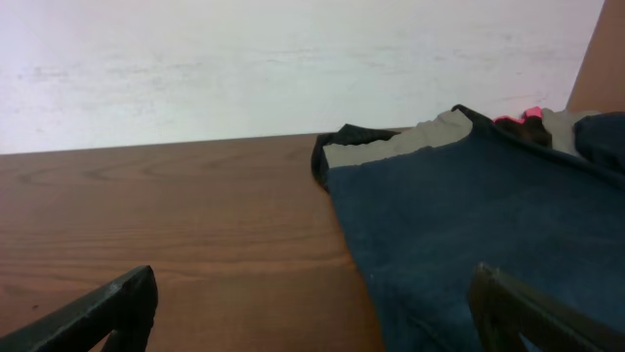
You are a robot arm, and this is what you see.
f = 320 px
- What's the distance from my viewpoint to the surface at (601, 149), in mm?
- It's about 420 millimeters away.
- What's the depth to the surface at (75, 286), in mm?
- I'd say 313 millimeters.
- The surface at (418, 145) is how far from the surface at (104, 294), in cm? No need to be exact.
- approx 47 centimeters
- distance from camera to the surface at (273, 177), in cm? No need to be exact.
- Estimated at 48 centimeters.
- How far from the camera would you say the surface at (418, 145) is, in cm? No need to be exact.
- I'd say 48 centimeters.
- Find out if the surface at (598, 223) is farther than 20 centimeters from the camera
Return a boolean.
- True
